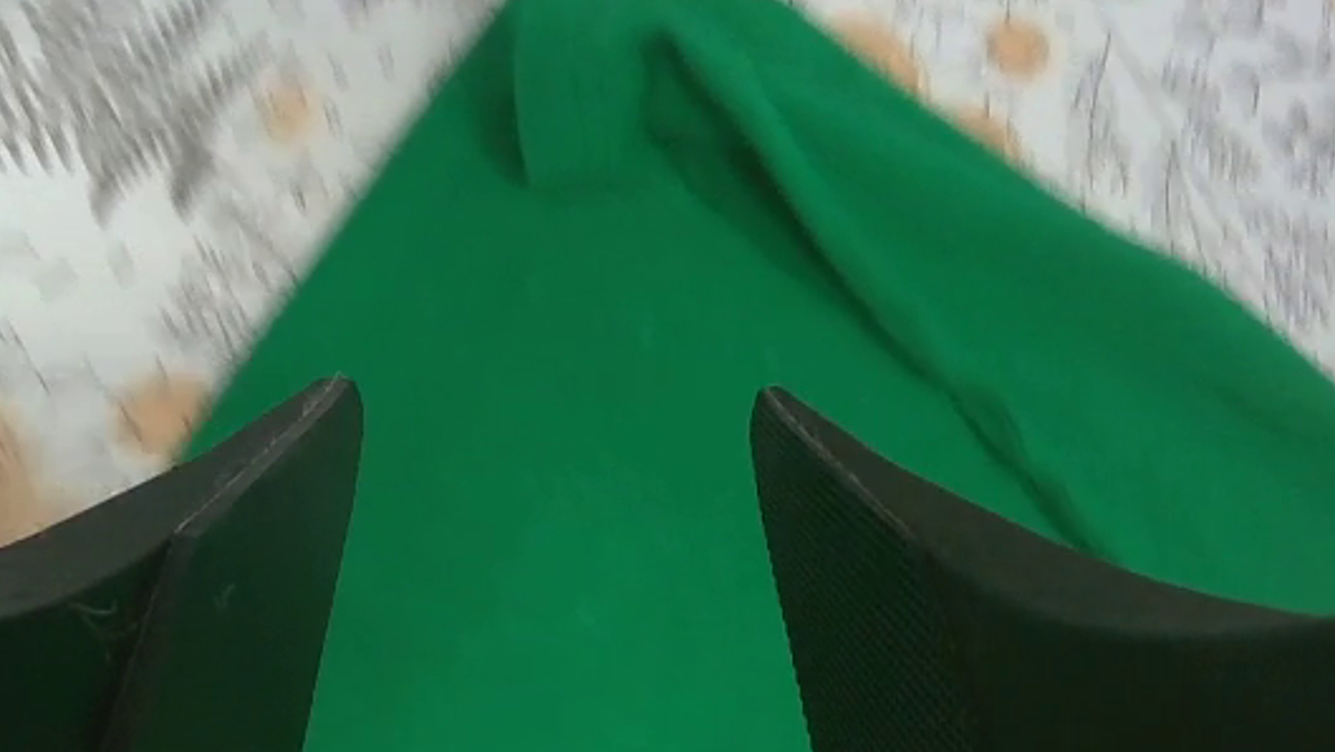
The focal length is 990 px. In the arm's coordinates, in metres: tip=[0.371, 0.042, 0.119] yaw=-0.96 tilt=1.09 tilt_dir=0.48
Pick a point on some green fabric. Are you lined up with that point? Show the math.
Green fabric: at (556, 697)
Where the gripper would land if it went straight down: (452, 438)
Error right in the picture ≈ 0.027 m
Error up in the picture ≈ -0.062 m
Picture right, in the arm's axes = (cos(yaw), sin(yaw)) = (cos(-0.96), sin(-0.96)) = (0.574, -0.819)
Picture up, in the arm's axes = (-sin(yaw), cos(yaw)) = (0.819, 0.574)
Move = error right × picture right + error up × picture up = 0.027 × (0.574, -0.819) + (-0.062) × (0.819, 0.574) = (-0.035, -0.058) m
Target = tip + move = (0.371, 0.042) + (-0.035, -0.058) = (0.336, -0.016) m
Distance to move = √((-0.035)² + (-0.058)²) = 0.068 m
Lined up (within 0.02 m)? 0.068 ≥ 0.02, so no
